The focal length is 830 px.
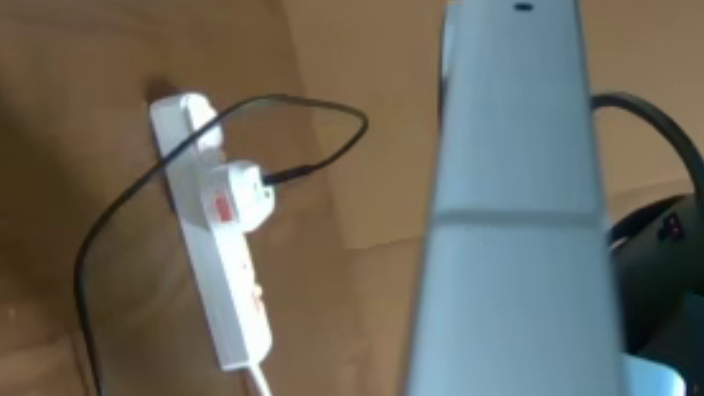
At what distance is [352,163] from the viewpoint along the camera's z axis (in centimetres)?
105.0

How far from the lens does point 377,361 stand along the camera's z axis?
107.8cm

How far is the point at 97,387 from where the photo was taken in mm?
490

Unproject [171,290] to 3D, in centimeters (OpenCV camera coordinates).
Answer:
(-12.0, 6.3, 59.9)

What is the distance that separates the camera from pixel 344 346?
0.962 metres

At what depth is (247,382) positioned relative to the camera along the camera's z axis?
68.8 cm

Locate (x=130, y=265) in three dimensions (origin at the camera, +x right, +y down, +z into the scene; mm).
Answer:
(-136, 42, 554)

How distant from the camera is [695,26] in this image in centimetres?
91.2

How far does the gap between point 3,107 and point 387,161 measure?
0.615m

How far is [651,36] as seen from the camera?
0.925m

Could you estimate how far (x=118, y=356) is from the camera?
1.690 feet

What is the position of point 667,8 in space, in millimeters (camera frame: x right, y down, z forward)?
(368, -222, 917)

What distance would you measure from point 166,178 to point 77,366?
183mm

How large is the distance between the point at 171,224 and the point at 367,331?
502 millimetres

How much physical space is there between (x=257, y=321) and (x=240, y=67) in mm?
288

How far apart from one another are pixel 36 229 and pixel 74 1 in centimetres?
16.9

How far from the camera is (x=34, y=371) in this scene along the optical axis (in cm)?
44.0

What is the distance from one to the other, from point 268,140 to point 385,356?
1.177ft
